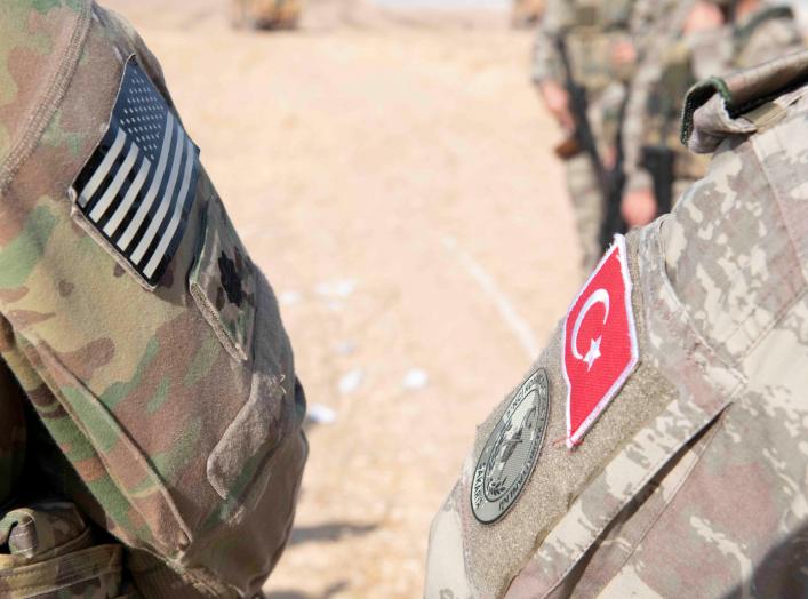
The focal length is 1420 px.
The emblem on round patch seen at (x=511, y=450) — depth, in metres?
~0.576 metres

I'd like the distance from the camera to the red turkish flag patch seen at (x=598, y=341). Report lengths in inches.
~21.5 inches

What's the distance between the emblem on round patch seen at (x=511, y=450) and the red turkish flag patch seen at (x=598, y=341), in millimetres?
~62 millimetres

